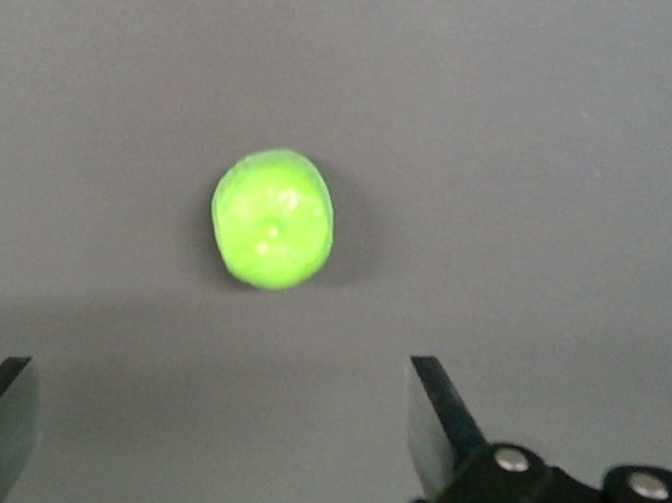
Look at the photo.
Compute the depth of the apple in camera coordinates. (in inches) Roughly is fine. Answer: 13 inches or so.
